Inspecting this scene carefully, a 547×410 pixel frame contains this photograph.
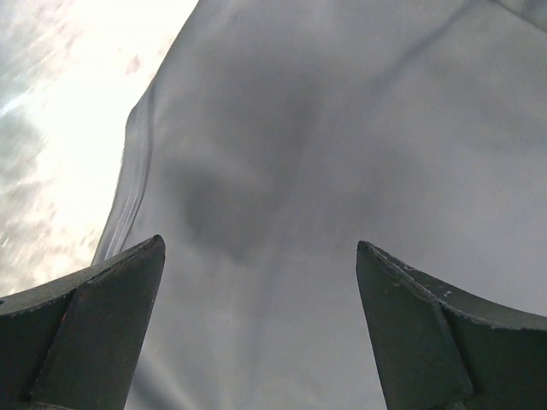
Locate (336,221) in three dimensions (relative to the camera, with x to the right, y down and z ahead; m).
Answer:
(0.037, 0.008, 0.193)

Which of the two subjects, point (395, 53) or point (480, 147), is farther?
point (480, 147)

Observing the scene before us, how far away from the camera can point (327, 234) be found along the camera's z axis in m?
0.20

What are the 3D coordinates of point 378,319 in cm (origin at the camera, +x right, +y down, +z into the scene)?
(3.7, 3.9, 11.7)

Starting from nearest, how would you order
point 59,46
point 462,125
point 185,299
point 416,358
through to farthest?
point 416,358 → point 59,46 → point 462,125 → point 185,299

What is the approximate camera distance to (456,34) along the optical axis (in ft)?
0.51

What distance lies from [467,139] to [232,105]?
0.415 ft

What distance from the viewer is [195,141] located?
6.50 inches

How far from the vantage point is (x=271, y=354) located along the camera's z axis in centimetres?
23.5

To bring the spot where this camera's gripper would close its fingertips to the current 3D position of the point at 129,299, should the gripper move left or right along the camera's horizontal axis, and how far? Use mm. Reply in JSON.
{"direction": "left", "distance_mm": 43}

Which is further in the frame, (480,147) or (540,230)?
(540,230)

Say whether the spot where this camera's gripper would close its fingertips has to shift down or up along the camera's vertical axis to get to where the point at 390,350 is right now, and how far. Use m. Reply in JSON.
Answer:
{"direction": "down", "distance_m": 0.028}

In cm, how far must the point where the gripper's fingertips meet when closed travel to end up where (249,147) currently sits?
5.2

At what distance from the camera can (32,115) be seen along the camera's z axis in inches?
5.99

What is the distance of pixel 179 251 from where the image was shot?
0.19 m

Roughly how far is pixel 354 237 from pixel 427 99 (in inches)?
3.31

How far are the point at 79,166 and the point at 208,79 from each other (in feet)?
0.25

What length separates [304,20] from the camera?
0.15m

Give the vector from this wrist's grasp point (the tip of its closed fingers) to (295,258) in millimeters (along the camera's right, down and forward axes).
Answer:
(20, 13, 52)

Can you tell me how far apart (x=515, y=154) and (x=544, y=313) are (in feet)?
0.46

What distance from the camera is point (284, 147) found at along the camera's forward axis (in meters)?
0.17

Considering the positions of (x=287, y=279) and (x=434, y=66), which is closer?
(x=434, y=66)

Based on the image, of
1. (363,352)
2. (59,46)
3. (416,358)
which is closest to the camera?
(416,358)

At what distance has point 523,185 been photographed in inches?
7.69

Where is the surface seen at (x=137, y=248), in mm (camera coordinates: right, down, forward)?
(-52, 16, 127)

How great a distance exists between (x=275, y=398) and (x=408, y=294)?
0.687ft

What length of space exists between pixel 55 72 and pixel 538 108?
9.37 inches
